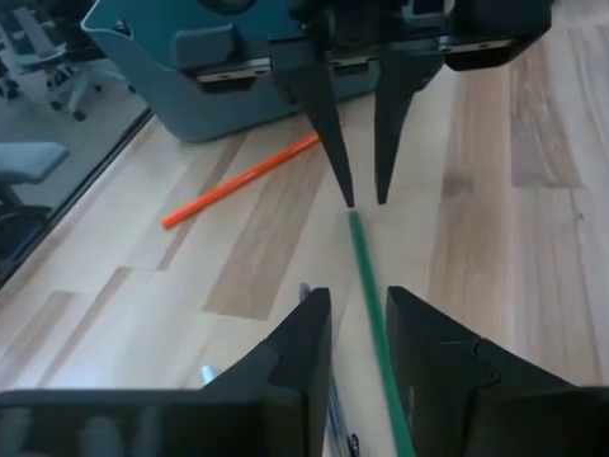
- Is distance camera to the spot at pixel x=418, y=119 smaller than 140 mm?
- no
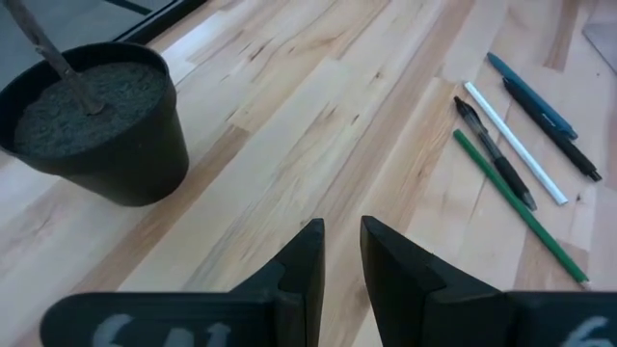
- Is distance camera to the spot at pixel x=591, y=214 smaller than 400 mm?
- yes
